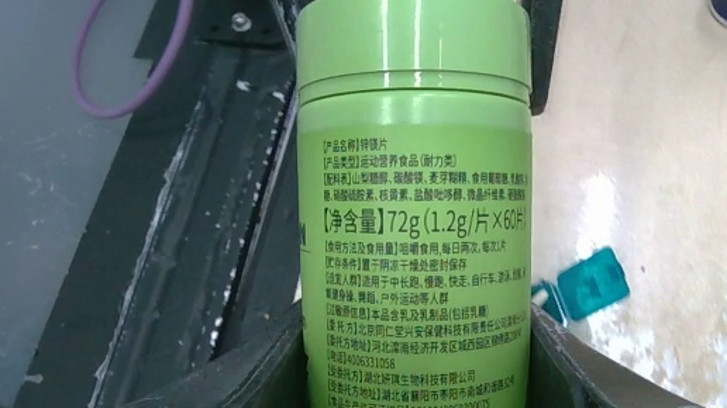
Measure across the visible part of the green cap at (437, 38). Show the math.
Real size ≈ 4.4 cm
Endpoints: (298, 42), (527, 36)
Size in pixels = sqrt((527 - 298)^2 + (42 - 36)^2) = 229 px
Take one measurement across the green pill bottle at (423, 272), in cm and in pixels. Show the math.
Real size ≈ 4.5 cm
Endpoints: (302, 272), (529, 272)
Size in pixels = 529 - 302 = 227 px
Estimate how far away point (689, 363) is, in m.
0.299
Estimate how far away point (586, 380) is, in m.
0.091
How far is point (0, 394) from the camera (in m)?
0.328
